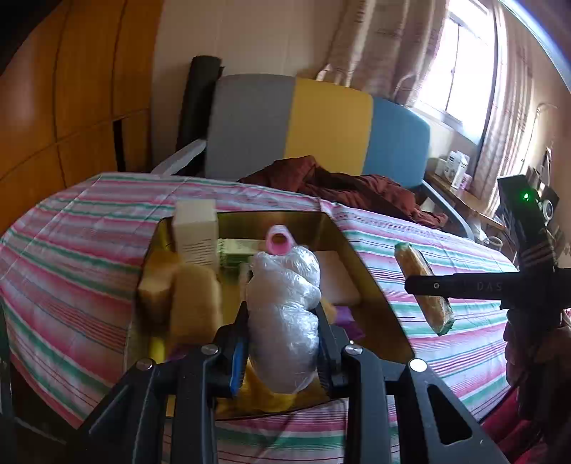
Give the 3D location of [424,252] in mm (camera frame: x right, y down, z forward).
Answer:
(334, 8, 432)

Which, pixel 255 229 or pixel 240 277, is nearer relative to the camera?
pixel 240 277

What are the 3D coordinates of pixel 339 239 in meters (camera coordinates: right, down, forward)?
(0.091, -0.015, 0.332)

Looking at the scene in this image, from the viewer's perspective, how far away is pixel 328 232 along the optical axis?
0.36 m

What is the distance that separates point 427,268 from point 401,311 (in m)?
0.13

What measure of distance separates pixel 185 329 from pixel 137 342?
0.186 feet

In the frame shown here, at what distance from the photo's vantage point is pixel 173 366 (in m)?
0.07

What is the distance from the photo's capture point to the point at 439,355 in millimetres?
232

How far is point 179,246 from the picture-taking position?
0.24m

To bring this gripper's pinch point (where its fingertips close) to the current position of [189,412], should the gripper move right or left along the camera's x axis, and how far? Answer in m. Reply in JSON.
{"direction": "left", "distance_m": 0.025}

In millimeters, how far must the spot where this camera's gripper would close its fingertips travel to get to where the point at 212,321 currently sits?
95

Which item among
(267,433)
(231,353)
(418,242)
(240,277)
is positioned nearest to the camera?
(231,353)

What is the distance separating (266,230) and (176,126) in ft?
4.01

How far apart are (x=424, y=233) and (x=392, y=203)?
0.520 ft

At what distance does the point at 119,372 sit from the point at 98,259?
215mm

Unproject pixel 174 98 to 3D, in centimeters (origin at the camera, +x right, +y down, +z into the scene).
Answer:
(-65.0, -92.3, 99.2)

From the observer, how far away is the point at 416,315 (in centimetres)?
28.8

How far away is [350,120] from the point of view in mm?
860

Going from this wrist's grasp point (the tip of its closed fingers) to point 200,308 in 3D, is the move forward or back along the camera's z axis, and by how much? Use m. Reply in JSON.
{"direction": "forward", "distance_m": 0.068}

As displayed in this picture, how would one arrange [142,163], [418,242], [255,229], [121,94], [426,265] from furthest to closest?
[142,163] → [121,94] → [418,242] → [255,229] → [426,265]

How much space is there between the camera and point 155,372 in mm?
60

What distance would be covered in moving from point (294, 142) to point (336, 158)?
0.690ft

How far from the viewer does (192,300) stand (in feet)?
0.67

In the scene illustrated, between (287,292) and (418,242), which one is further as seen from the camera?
(418,242)

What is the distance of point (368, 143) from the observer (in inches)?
35.45

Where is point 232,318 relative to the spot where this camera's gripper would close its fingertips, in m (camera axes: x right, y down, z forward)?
(-0.058, 0.049, 0.120)

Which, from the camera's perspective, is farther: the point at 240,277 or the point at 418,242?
the point at 418,242
